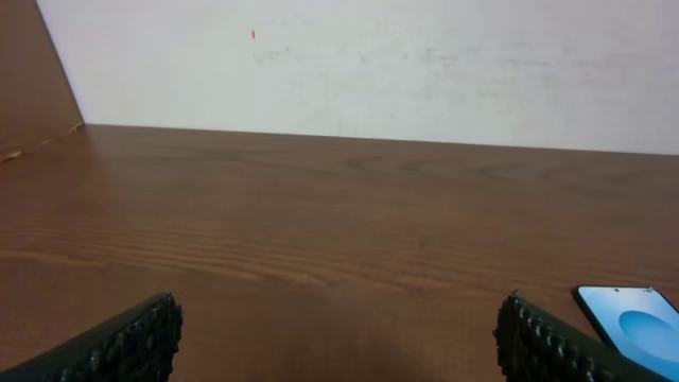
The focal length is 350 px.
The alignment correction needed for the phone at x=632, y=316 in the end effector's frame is 24.6 centimetres right and 15.0 centimetres down.
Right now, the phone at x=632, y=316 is 32.1 centimetres from the gripper tips.
